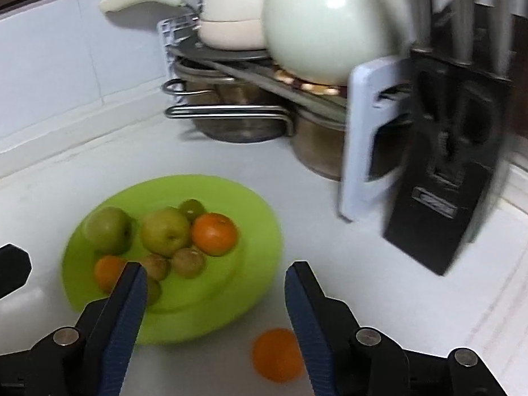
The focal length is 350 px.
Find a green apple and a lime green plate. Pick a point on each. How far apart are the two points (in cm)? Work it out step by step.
Green apple: at (166, 228), depth ≈ 31.5 cm
Lime green plate: at (245, 239), depth ≈ 33.6 cm
Gap in the image plane ≈ 7.6 cm
Depth gap = 33.6 − 31.5 = 2.1 cm
Total distance = √(gap in the image plane² + depth gap²) = √(7.6² + 2.1²) = 7.9 cm
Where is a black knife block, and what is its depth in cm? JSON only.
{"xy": [451, 149], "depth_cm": 22.6}
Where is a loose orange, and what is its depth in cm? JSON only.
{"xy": [278, 353], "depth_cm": 21.3}
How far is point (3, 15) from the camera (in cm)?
43.7
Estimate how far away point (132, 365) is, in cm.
24.7
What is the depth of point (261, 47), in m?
0.427
